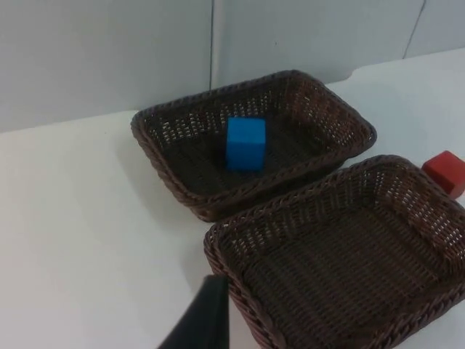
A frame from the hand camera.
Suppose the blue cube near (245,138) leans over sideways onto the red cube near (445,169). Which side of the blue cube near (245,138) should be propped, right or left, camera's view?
right

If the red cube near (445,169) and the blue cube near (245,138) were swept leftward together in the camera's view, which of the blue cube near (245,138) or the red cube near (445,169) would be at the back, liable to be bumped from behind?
the red cube

